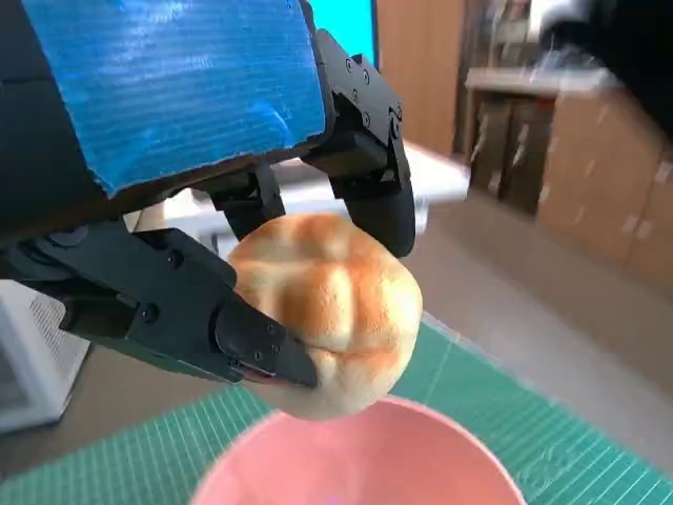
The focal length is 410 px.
What distance separates pixel 135,459 from the camera, in metres? A rough figure will do.

0.37 meters

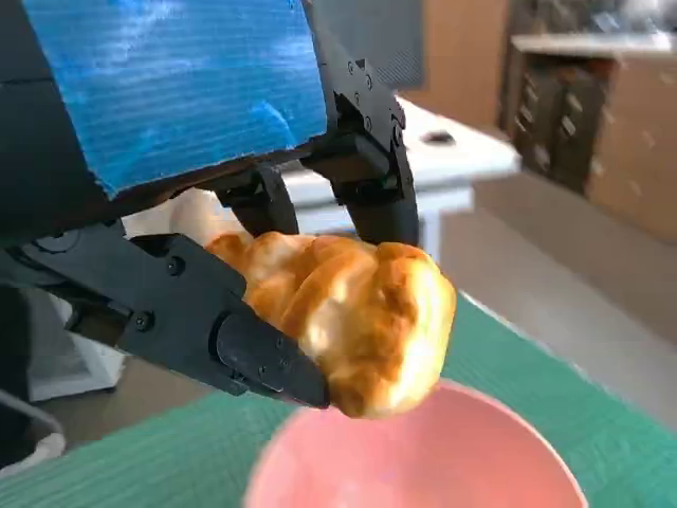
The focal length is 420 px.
What distance separates the bowl at 424,459 from the camera, in metres? A rough figure will do.

0.31 meters

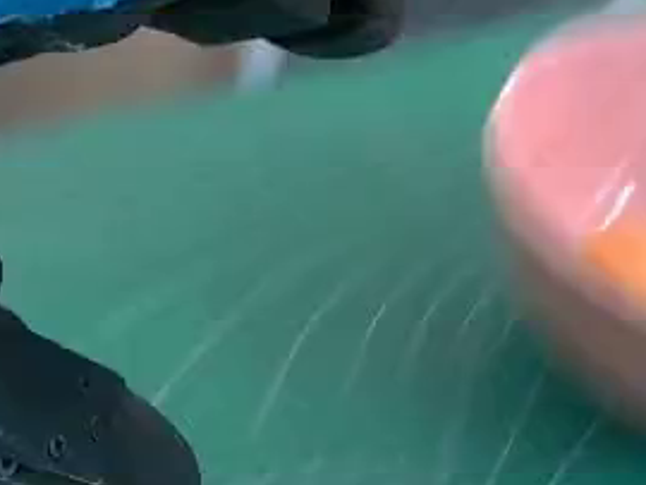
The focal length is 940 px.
What distance separates pixel 72,125 from the camera, in metres? A rough figure will do.

0.49 meters

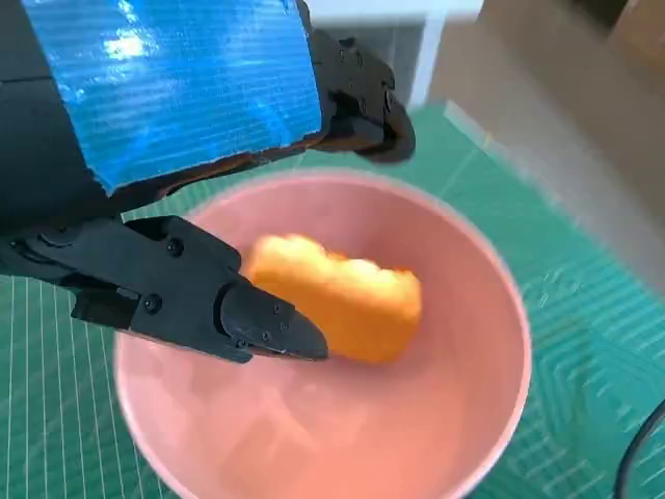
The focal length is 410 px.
What distance separates pixel 650,353 from the camera, in metres? A rough figure will do.

0.30 meters

